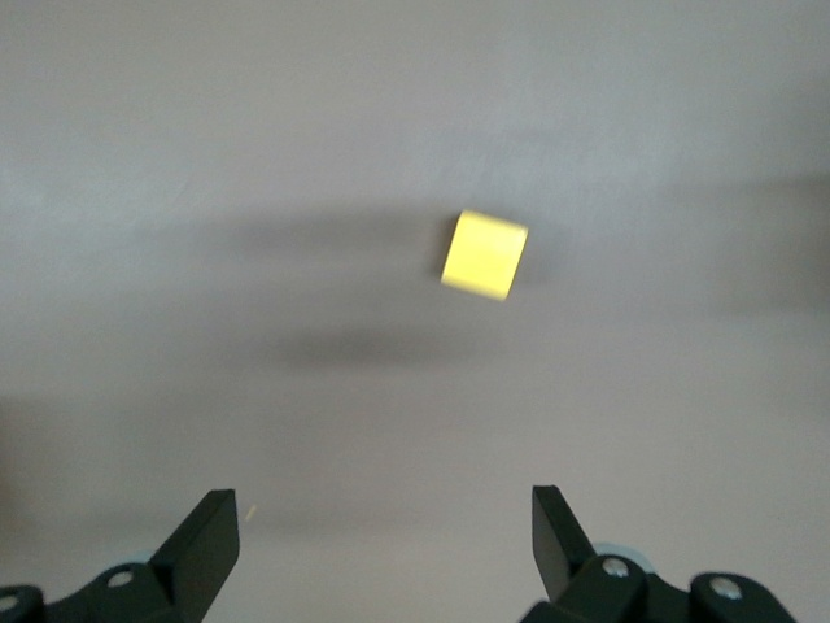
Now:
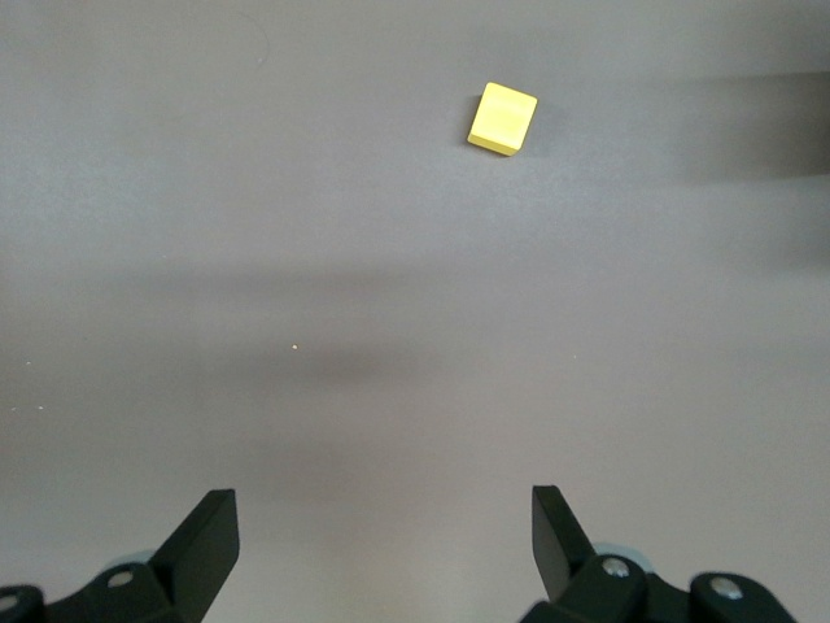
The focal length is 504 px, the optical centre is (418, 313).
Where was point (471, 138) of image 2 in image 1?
[445, 279]
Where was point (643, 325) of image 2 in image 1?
[675, 479]
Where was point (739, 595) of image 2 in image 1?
on the gripper
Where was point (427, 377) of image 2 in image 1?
[412, 539]
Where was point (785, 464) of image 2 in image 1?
out of view
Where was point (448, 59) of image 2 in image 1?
[414, 172]
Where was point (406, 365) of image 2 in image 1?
[386, 526]
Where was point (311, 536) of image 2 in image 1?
out of view
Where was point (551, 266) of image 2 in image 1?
[556, 414]
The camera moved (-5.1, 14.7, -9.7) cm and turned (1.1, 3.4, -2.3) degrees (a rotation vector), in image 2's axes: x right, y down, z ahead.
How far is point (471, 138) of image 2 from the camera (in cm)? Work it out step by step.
In image 1: (445, 279)
Lens distortion: small
With the camera's turn undone = (445, 279) rotated by (-1.1, -3.4, 2.3) degrees = (416, 289)
Disparity in y = 289 − 138 = 151 px
Pixels from centre = 289 − 313 = -24 px
Depth = (focal length × move down − pixels from centre × move ahead) / disparity = (504 × 14.7 − (-24) × (-9.7)) / 151 = (7408.8 − 232.8) / 151 = 7176 / 151 = 47.5 cm
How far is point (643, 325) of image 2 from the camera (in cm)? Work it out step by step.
In image 1: (675, 479)
Lens distortion: small
With the camera's turn undone = (675, 479) rotated by (-1.1, -3.4, 2.3) degrees = (633, 494)
Disparity in y = 494 − 325 = 169 px
Pixels from centre = 494 − 313 = 181 px
Depth = (focal length × move down − pixels from centre × move ahead) / disparity = (504 × 14.7 − 181 × (-9.7)) / 169 = (7408.8 − (-1755.7)) / 169 = 9164.5 / 169 = 54.2 cm
